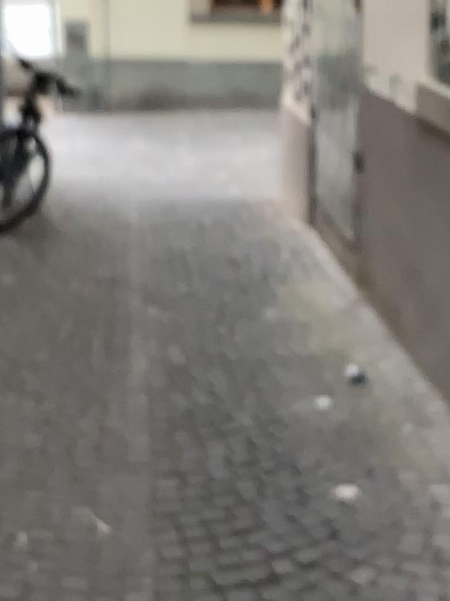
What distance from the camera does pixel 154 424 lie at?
422 cm

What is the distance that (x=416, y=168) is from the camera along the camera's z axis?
182 inches

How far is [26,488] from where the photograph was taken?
3704 mm

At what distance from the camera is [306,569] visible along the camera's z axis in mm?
3209

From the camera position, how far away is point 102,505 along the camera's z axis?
3.60m
